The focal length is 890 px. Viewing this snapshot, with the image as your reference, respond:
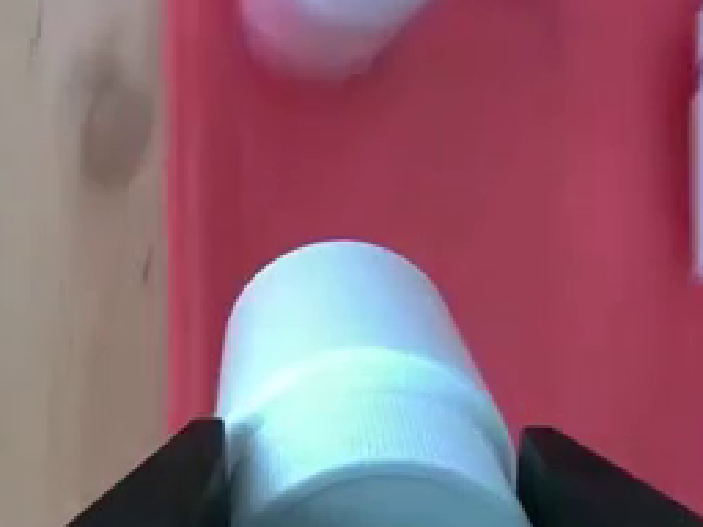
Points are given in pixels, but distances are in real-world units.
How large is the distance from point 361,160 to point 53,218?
7.9cm

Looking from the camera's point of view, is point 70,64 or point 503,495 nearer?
point 503,495

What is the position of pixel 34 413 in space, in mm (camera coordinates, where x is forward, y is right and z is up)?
(212, -78, -37)

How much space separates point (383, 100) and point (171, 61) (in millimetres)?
55

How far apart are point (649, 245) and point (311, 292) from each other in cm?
15.1

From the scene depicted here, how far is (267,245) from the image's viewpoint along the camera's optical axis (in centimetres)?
22.7

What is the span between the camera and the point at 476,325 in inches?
9.43

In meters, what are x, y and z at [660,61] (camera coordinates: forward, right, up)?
(0.256, 0.086, 0.056)

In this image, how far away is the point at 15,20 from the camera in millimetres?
216

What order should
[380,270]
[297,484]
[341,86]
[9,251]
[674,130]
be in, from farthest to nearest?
[674,130] → [341,86] → [9,251] → [380,270] → [297,484]

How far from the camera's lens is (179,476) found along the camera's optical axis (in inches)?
3.42

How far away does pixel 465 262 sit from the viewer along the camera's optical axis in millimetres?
240

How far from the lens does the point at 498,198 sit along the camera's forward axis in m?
0.243

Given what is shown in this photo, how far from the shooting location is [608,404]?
0.247m

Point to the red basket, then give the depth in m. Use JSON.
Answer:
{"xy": [575, 399], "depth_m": 0.245}

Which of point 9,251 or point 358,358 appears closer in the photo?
point 358,358

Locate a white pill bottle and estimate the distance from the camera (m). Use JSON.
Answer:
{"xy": [369, 478], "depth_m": 0.088}

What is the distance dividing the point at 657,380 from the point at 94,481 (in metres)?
0.155

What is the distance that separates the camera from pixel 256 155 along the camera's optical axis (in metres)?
0.228
